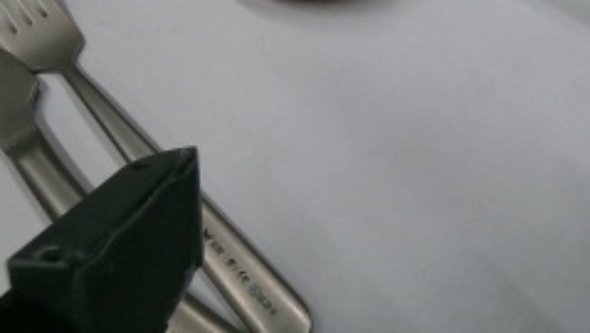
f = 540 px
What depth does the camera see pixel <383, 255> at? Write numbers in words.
Thirteen centimetres
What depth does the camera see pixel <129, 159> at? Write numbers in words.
Sixteen centimetres
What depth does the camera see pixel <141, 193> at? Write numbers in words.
Seven centimetres
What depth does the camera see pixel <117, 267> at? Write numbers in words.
Seven centimetres
